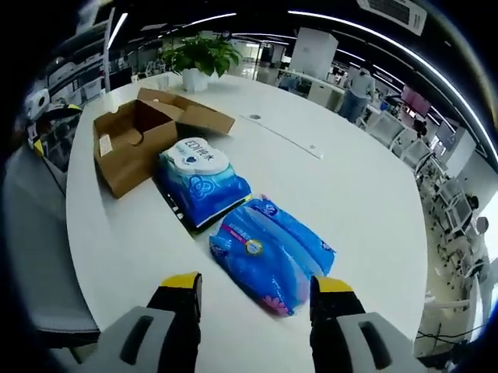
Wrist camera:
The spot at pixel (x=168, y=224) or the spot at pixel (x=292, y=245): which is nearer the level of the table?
The spot at pixel (x=168, y=224).
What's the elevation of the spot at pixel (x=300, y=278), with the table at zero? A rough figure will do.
About 56 mm.
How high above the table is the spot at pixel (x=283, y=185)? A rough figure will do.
About 0 mm.
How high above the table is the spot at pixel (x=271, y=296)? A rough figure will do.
About 34 mm.
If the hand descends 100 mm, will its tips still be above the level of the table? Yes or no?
No.
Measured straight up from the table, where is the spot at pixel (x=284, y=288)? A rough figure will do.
About 46 mm.
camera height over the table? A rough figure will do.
About 210 mm.
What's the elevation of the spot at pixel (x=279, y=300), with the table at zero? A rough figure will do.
About 38 mm.
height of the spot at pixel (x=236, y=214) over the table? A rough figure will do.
About 56 mm.
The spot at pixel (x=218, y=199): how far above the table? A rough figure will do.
About 44 mm.
